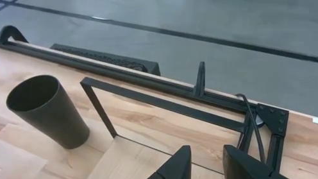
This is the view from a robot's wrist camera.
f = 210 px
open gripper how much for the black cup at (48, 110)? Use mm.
77 mm
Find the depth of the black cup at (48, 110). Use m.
0.307 m
